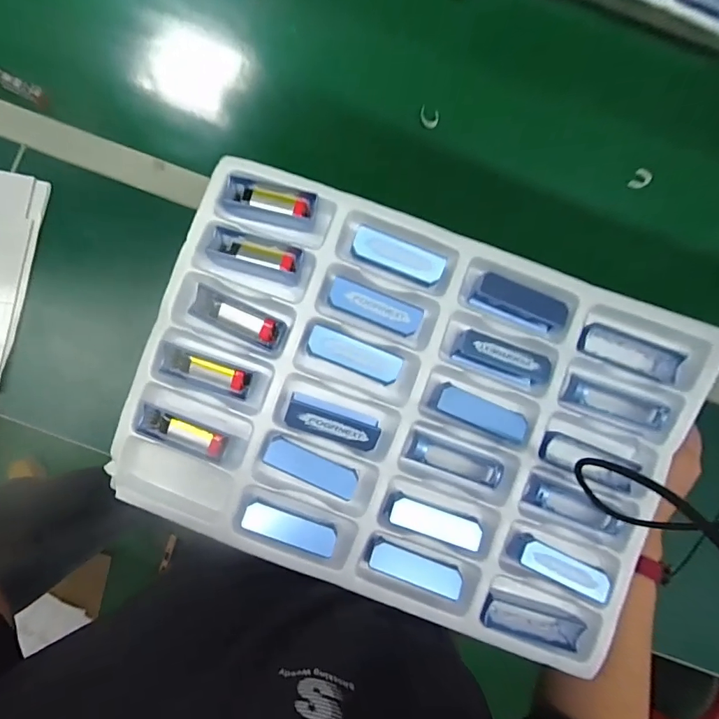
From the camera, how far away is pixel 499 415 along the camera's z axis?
39.3 centimetres

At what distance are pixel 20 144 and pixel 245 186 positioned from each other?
0.34 meters

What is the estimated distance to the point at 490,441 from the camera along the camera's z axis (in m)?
0.39

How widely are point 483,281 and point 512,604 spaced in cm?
28.4

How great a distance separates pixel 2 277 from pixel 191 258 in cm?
27.6

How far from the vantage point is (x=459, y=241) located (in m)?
0.40

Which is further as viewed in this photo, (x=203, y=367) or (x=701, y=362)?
(x=701, y=362)

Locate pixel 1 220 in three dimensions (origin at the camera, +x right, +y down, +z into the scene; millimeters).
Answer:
(-403, -156, 477)

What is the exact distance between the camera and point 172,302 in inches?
14.43

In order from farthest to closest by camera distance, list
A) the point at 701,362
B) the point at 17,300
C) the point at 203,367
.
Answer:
the point at 17,300 → the point at 701,362 → the point at 203,367

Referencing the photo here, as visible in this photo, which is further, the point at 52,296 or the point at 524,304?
the point at 52,296

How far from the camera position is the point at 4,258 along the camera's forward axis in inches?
18.64

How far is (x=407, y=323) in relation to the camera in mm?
377

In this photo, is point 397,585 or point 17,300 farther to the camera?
point 17,300

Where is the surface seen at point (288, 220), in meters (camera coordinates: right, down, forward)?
(-0.062, -0.117, 0.387)

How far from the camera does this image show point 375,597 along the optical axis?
0.37 metres

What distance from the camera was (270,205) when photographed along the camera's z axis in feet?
1.28

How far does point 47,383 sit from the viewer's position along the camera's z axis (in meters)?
0.46

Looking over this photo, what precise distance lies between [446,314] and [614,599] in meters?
0.28

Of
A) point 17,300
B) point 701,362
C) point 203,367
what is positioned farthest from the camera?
point 17,300

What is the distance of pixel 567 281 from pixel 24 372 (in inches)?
22.00

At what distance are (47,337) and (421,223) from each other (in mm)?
420

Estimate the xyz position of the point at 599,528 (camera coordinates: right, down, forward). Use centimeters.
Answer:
(21.0, 15.1, 40.9)
